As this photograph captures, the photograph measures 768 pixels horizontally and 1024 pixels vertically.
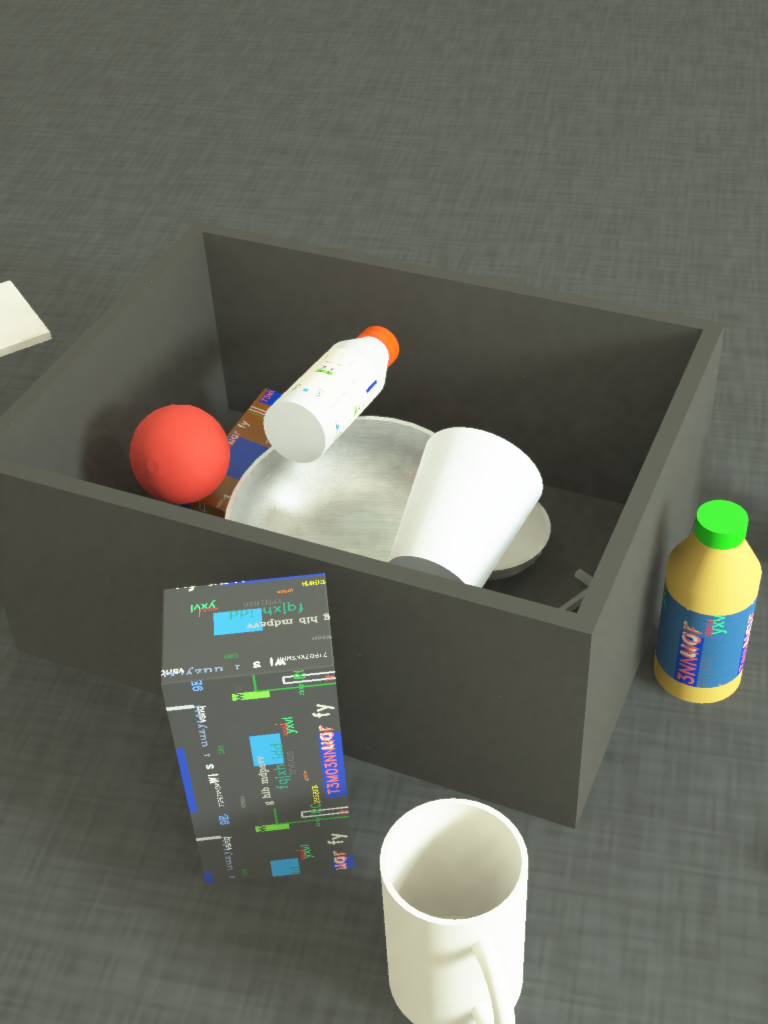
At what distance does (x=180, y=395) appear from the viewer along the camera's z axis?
105.6cm

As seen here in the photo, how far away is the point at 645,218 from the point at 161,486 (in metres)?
0.652

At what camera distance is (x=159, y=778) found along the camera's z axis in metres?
0.864

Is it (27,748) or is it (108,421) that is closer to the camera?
(27,748)

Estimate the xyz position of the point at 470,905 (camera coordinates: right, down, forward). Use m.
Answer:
(0.048, 0.220, 0.769)

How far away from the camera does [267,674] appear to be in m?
0.690

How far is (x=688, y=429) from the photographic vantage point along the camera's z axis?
34.14 inches

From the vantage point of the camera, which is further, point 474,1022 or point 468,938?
point 474,1022

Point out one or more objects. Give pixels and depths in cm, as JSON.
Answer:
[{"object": "cup", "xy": [465, 505], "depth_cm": 79.4}, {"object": "bottle", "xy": [707, 607], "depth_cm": 83.3}]

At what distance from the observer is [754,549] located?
0.994 metres

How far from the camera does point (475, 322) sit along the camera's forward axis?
3.211ft

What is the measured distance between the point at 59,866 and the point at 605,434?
47.7 cm

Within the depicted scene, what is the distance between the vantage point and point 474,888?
0.756 m

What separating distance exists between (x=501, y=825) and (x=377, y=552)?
262 millimetres

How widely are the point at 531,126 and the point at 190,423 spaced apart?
753 mm

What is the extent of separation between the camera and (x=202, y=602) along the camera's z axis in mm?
727

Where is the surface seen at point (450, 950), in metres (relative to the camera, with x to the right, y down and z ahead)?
(0.032, 0.214, 0.671)

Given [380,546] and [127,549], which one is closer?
[127,549]
